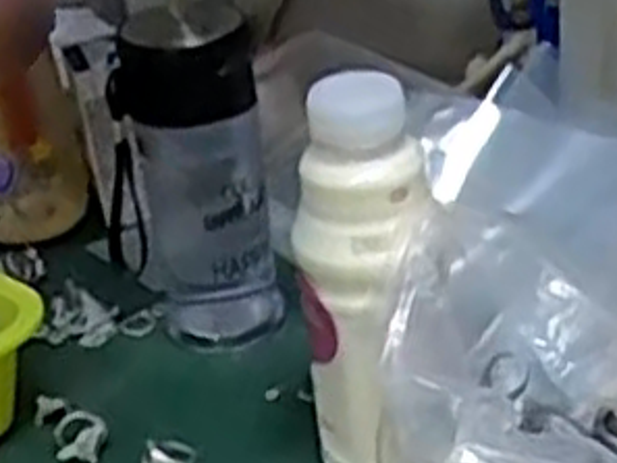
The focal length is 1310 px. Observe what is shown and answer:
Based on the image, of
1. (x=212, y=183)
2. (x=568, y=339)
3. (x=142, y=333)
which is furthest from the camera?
(x=142, y=333)

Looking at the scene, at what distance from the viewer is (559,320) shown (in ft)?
1.81

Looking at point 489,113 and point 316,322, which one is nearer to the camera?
point 316,322

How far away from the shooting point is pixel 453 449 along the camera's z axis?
1.661 ft

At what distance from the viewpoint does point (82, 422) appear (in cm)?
65.7

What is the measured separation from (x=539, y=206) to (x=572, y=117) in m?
0.06

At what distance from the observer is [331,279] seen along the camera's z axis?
55.1cm

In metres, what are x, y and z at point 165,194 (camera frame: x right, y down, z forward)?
(-0.076, -0.020, 0.704)

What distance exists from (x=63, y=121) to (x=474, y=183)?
0.905ft

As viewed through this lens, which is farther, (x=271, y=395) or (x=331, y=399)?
(x=271, y=395)

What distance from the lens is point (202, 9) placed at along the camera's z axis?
1.01 meters

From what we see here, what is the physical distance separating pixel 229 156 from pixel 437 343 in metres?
0.18

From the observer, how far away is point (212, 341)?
0.74m

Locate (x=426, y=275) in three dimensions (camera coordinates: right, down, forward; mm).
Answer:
(46, 17, 511)

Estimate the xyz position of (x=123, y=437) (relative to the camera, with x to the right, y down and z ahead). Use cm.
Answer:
(-9.4, 10.4, 66.9)

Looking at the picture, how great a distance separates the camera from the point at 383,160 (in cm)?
53.5

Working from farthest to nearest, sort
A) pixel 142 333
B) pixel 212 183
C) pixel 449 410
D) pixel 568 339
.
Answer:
pixel 142 333
pixel 212 183
pixel 568 339
pixel 449 410

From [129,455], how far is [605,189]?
0.31 meters

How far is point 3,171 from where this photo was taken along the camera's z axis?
81.2cm

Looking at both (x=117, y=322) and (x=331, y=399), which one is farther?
(x=117, y=322)

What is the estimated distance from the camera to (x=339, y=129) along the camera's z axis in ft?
1.76

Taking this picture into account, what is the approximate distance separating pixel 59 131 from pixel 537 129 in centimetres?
30.7
